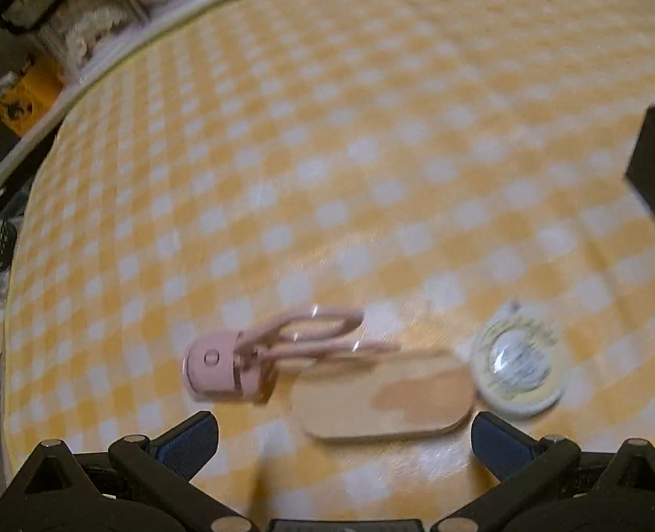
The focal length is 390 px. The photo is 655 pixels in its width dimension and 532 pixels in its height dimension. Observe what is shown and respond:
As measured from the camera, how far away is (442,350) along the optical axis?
0.668ft

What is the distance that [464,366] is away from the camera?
19.3 centimetres

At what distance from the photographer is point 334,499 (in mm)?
180

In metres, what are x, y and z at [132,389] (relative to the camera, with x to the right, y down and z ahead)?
(-0.144, 0.084, 0.243)

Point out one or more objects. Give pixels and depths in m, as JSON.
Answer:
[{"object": "round cream tin", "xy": [517, 367], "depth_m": 0.176}, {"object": "pink eyelash curler", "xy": [262, 357], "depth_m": 0.220}]

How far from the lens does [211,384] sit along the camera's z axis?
220mm

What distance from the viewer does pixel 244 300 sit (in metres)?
0.253

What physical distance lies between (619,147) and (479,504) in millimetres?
303

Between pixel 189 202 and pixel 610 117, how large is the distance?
0.368 metres

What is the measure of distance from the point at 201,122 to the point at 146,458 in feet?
1.107

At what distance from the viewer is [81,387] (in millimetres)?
254

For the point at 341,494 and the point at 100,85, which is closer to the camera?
the point at 341,494

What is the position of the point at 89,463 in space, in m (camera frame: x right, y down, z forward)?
(-0.070, 0.053, 0.084)

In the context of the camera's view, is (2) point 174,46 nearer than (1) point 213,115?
No

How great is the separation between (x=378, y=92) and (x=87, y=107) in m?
0.440

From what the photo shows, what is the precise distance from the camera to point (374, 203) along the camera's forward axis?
263mm

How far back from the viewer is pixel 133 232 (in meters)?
0.309

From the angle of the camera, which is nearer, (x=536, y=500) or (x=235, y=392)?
(x=536, y=500)
